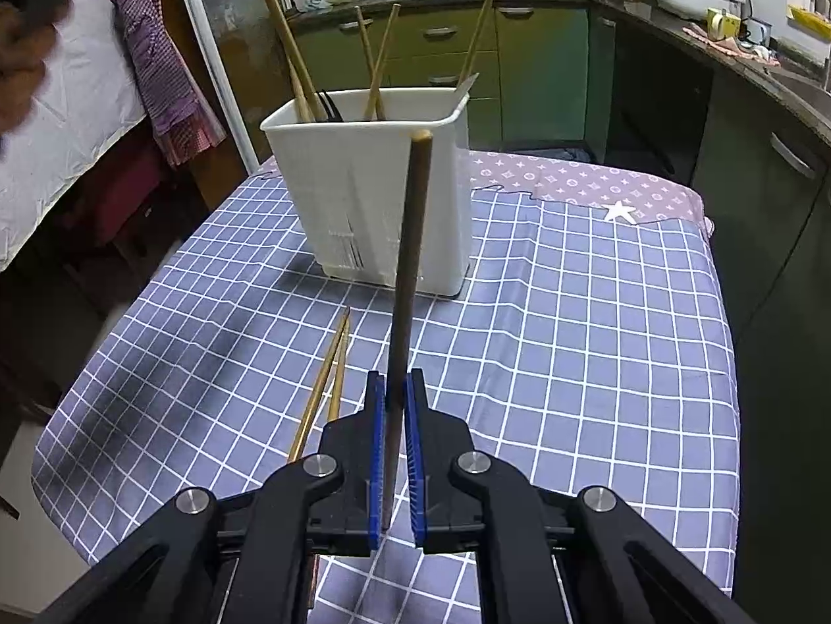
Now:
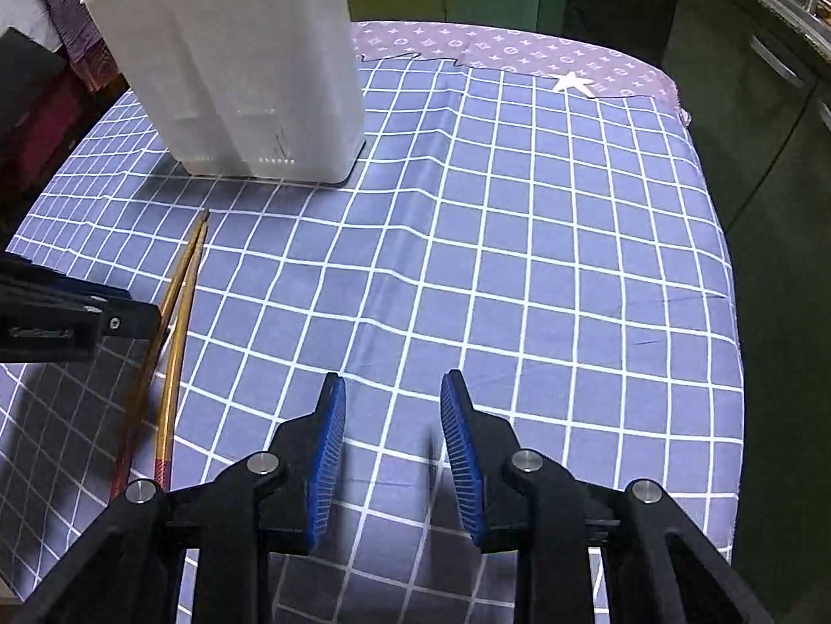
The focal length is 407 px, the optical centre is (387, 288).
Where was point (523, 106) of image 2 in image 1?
[582, 235]
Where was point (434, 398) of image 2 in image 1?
[526, 445]
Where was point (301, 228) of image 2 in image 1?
[428, 329]
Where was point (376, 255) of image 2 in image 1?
[485, 351]
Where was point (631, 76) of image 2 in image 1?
[665, 200]
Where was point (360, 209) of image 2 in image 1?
[470, 317]
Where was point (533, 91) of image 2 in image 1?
[590, 221]
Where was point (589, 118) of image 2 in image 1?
[631, 243]
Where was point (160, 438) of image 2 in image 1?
hidden
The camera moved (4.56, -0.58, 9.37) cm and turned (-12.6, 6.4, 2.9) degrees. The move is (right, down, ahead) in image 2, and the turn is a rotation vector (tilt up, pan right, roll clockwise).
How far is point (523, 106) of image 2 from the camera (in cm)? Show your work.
Match in image 1: (582, 235)
Lens distortion: too large to triangulate
Estimated depth: about 26.9 cm
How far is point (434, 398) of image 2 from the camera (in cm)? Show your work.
Match in image 1: (526, 445)
Lens distortion: too large to triangulate
Estimated depth: about 17.4 cm
